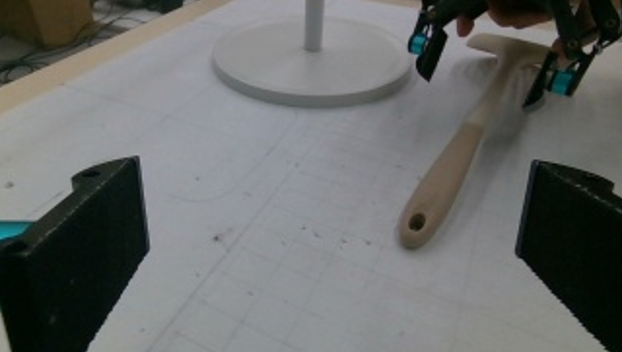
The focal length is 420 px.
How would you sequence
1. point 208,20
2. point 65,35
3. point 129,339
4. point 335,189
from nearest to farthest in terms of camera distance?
1. point 129,339
2. point 335,189
3. point 208,20
4. point 65,35

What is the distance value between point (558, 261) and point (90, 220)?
0.293 feet

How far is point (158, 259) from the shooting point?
0.24 meters

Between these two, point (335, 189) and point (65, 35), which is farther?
point (65, 35)

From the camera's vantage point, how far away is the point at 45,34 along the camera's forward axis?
1888 mm

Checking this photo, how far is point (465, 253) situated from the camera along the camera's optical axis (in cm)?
25.3

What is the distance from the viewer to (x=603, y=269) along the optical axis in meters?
0.08

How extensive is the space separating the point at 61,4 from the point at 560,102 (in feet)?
7.17

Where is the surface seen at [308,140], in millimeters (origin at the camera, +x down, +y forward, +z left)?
(-28, 333, 3)

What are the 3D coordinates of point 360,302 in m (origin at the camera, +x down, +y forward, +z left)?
(0.065, 0.224, -0.025)

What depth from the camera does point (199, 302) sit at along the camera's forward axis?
220mm

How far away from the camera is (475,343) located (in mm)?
210

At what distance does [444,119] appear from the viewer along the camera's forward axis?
1.203ft

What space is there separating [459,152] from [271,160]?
133mm

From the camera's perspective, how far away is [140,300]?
0.716 feet

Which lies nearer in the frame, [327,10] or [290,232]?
[290,232]

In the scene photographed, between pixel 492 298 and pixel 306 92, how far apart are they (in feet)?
0.73

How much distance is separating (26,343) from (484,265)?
23.5cm

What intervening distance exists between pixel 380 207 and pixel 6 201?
246mm

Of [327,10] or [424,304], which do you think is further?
[327,10]

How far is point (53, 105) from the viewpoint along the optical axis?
1.183 feet

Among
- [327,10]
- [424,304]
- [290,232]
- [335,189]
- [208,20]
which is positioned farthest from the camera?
[327,10]

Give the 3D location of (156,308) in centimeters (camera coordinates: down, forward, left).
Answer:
(6.8, 21.6, 8.0)
